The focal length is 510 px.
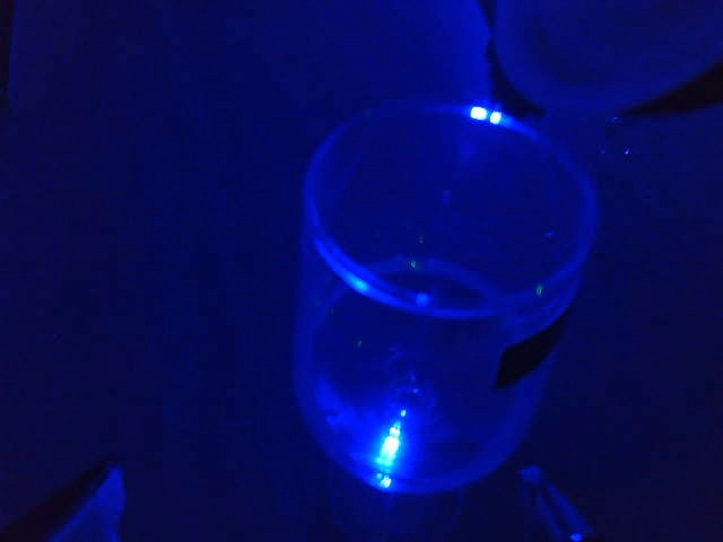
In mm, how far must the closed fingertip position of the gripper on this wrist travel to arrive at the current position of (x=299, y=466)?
208

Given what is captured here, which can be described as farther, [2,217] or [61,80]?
[61,80]

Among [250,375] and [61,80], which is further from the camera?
[61,80]

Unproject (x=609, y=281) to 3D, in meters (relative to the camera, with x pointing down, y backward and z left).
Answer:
(0.006, -0.356, -0.165)

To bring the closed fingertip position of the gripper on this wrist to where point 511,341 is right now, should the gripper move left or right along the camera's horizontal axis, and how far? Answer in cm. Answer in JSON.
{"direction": "right", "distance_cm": 3.5}

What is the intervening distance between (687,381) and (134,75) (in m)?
0.538

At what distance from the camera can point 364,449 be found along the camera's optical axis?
0.137 meters

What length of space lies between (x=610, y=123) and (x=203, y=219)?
0.357 metres

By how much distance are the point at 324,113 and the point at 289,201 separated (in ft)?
0.369

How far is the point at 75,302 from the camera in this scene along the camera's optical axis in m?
0.356

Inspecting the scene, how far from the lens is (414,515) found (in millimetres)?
271

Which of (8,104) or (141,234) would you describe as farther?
(8,104)

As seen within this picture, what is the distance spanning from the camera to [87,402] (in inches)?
12.33

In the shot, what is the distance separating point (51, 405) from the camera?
12.31 inches

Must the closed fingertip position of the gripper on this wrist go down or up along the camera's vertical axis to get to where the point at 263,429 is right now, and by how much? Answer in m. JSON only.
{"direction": "down", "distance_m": 0.054}

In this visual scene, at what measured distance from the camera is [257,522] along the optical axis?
0.272 m

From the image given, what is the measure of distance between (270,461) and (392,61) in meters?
0.399

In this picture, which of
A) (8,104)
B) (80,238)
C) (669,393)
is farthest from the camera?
(8,104)

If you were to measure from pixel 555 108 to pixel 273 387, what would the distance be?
351 millimetres

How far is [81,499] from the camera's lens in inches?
3.17

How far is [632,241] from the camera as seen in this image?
0.377 metres

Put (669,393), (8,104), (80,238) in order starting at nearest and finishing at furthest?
(669,393)
(80,238)
(8,104)

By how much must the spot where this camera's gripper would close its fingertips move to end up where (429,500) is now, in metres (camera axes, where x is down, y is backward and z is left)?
(0.084, -0.180, -0.041)

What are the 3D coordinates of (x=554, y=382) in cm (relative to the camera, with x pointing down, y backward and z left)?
(6.7, -31.4, -11.2)

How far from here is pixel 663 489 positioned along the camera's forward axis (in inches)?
10.91

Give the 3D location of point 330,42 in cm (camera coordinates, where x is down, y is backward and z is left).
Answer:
(-24.1, -53.9, 4.3)

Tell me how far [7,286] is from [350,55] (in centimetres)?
36.7
